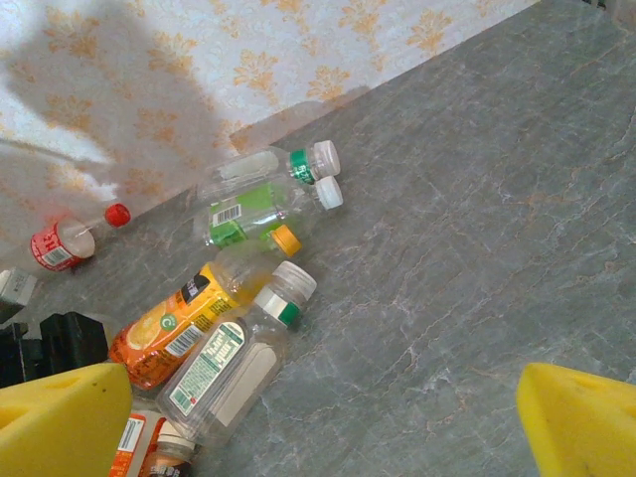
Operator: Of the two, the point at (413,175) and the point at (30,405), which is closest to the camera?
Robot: the point at (30,405)
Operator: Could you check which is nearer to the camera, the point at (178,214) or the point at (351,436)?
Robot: the point at (351,436)
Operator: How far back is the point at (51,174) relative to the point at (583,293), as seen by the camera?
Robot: approximately 203 mm
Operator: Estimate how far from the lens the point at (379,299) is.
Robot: approximately 353 mm
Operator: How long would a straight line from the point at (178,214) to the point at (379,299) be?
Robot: approximately 320 mm
